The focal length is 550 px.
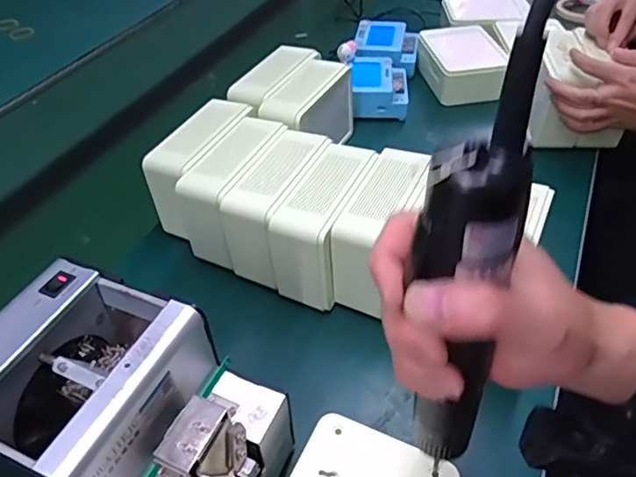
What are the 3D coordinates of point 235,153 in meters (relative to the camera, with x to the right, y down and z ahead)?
(-0.082, -0.085, 0.545)

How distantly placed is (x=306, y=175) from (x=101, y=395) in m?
0.273

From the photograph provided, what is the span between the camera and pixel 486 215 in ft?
0.661

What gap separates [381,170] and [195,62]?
2.057ft

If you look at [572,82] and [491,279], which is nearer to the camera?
[491,279]

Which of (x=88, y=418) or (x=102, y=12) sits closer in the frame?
(x=88, y=418)

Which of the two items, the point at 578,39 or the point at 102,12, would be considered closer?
the point at 578,39

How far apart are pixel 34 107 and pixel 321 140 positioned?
54.6cm

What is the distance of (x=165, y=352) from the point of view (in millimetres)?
331

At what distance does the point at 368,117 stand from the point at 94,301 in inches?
19.18

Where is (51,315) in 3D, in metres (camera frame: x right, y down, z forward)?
(-0.171, 0.049, 0.352)

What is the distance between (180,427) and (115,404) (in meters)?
0.050

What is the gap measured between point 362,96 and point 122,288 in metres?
0.475

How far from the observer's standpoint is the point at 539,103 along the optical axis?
666mm

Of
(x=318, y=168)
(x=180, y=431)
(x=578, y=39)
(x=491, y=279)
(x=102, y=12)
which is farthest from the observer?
(x=102, y=12)

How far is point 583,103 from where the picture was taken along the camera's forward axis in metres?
0.611

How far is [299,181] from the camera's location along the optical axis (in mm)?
505

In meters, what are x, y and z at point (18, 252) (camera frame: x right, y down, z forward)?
(-0.399, 0.018, 0.730)

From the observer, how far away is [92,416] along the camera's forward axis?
0.980 feet

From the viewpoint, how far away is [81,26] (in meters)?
1.083

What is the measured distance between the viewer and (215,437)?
0.335 metres

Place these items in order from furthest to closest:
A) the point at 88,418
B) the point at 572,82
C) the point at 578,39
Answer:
the point at 578,39
the point at 572,82
the point at 88,418

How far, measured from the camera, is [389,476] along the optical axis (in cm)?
36.1
